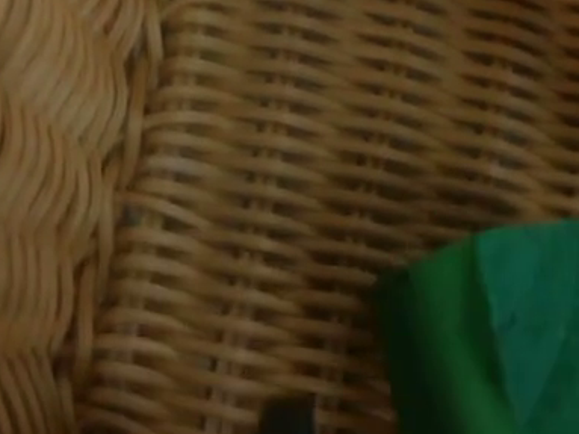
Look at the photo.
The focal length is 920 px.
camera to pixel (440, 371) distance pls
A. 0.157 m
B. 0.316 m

A. 0.157 m

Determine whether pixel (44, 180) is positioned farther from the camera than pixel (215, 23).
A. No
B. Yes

A. No

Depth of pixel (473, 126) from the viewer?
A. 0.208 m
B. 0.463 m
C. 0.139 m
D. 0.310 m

A. 0.208 m

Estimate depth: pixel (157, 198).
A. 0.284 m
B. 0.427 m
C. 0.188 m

C. 0.188 m

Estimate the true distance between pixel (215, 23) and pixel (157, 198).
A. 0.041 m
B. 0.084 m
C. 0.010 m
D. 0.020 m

A. 0.041 m

